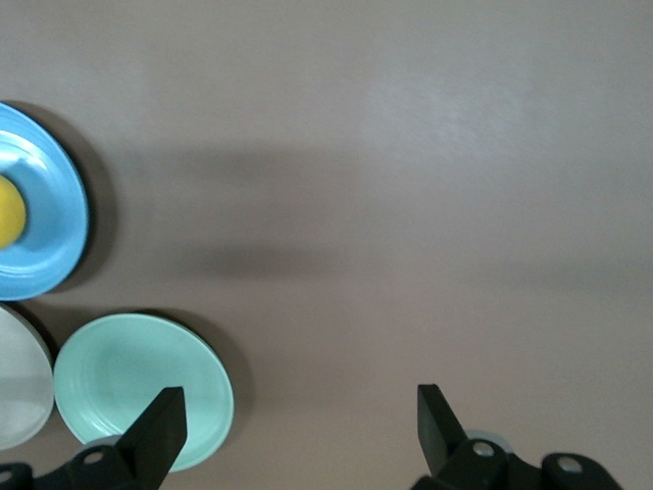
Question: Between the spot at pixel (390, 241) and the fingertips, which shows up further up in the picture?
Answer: The spot at pixel (390, 241)

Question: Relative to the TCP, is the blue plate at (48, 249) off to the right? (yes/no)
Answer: No

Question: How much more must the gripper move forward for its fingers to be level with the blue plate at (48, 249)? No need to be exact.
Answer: 0.24 m

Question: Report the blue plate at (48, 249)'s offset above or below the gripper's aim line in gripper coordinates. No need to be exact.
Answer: Up 0.03 m

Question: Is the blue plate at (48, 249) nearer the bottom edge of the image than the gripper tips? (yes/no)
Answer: No

